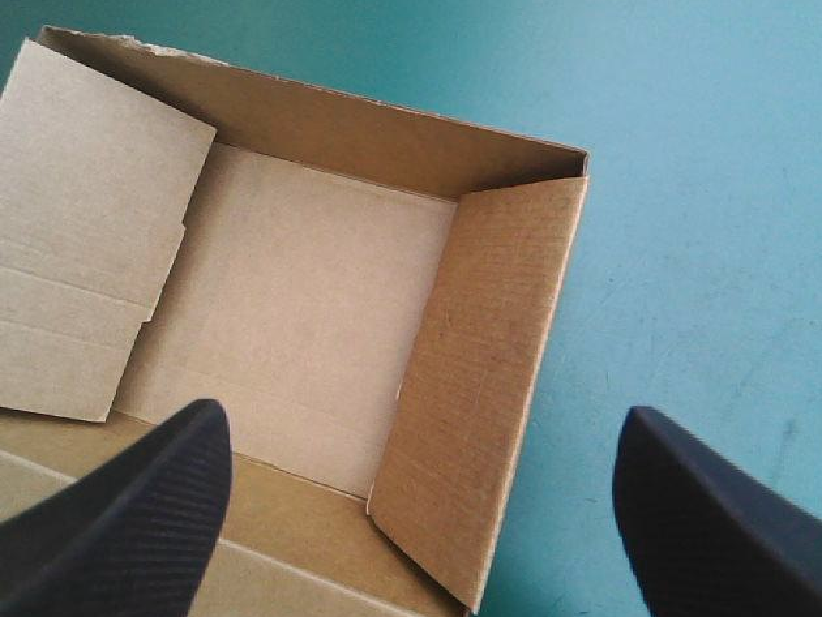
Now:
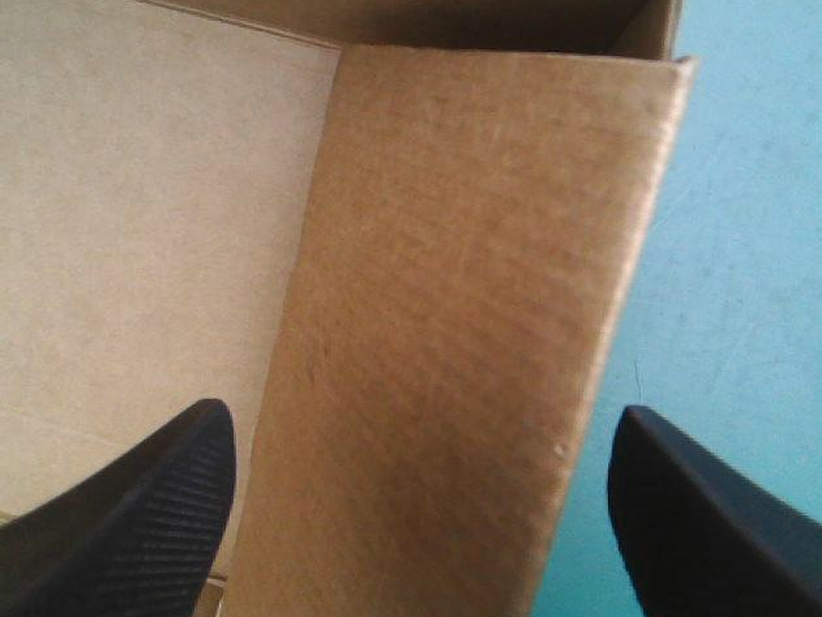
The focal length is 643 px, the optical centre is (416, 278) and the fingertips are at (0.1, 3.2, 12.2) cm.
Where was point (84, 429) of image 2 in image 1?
[292, 400]
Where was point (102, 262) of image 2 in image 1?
[317, 304]
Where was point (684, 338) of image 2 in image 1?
[631, 357]
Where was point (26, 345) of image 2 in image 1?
[268, 349]
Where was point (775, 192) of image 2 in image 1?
[674, 279]
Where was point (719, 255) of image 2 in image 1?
[647, 311]
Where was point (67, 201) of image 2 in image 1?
[304, 273]
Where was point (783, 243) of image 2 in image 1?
[681, 306]
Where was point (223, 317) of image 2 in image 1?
[379, 335]
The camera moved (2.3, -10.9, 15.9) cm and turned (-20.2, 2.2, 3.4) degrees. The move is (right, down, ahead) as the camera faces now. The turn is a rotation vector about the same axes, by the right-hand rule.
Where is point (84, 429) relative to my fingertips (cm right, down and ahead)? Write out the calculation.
Same point in image 1: (292, 400)
Lens distortion: small
Corrected for the turn = (292, 400) rotated by (20.2, -2.2, -3.4) degrees = (267, 179)
Disparity in y = 179 - 429 = -250 px
Pixels from centre = 179 - 278 = -99 px
Depth = (focal length × move down - pixels from centre × move ahead) / disparity = (643 × (-10.9) - (-99) × 15.9) / (-250) = (-7008.7 - (-1574.1)) / (-250) = -5434.6 / (-250) = 21.7 cm
Right of the camera ≈ -11.0 cm
Down from the camera ≈ 5.1 cm
From the fingertips = (right, down, depth) - fingertips = (-11.0, 5.1, 21.7) - (0.1, 3.2, 12.2) = (-11.1, 1.9, 9.5) cm
Between the fingers? no
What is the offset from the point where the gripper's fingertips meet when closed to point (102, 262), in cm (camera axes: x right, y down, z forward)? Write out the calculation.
Same point in image 1: (317, 304)
Lens distortion: small
Corrected for the turn = (317, 304) rotated by (20.2, -2.2, -3.4) degrees = (281, 77)
Disparity in y = 77 - 262 = -185 px
Pixels from centre = 77 - 278 = -201 px
Depth = (focal length × move down - pixels from centre × move ahead) / disparity = (643 × (-10.9) - (-201) × 15.9) / (-185) = (-7008.7 - (-3195.9)) / (-185) = -3812.8 / (-185) = 20.6 cm
Right of the camera ≈ -9.9 cm
Down from the camera ≈ -0.5 cm
From the fingertips = (right, down, depth) - fingertips = (-9.9, -0.5, 20.6) - (0.1, 3.2, 12.2) = (-10.0, -3.7, 8.4) cm
Between the fingers? no
